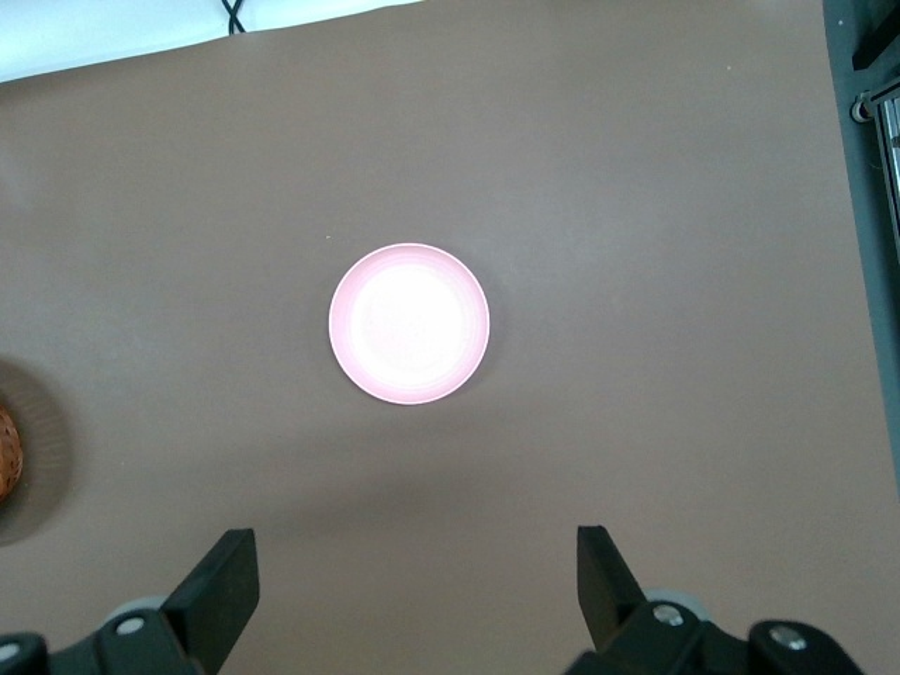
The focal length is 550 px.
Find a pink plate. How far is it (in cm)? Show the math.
Position in the image: (408, 319)
Edges: (409, 243), (409, 404)
Apparent size = 404 - 243 = 161 px
Real size ~ 19.8 cm
Depth = focal length * real size / apparent size = 550 * 19.8 / 161 = 67.6 cm
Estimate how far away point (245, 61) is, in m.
0.685
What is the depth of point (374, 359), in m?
0.681
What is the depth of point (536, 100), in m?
0.684
